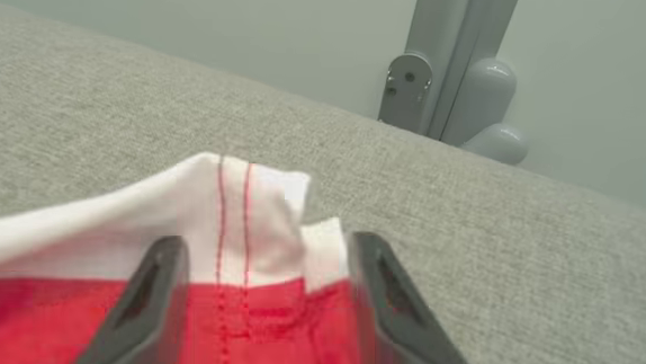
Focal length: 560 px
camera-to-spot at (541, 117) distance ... 47 cm
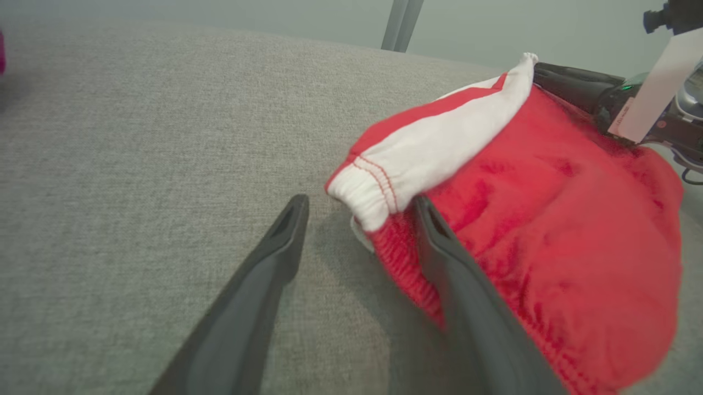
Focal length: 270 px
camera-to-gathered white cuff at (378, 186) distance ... 9 cm
